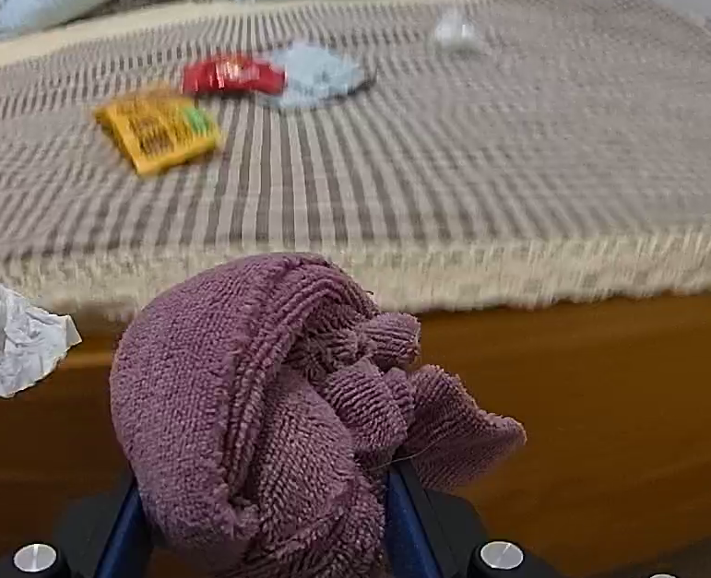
- How much distance separates the camera from point (525, 116)? Tell me briefly.
- Roughly 41.4 centimetres from the viewpoint.
- Can you tell me whether point (229, 494) or point (65, 197) is closer to the camera? Tell me briefly.
- point (229, 494)
- For this image, determine the depth of point (428, 214). Tell me briefly.
- Depth: 28.6 centimetres.
- the depth at point (250, 273)? Answer in a sentence.
- I'd say 10.5 centimetres.
- Point (658, 168) — depth? Answer in a sentence.
- I'd estimate 33.5 centimetres.
- What is the distance between the camera and point (406, 254)? Answer in a sentence.
- It's about 26.6 centimetres away.
- Estimate the distance that separates point (525, 116) and point (428, 214). Tell me briefly.
- Approximately 18.6 centimetres.
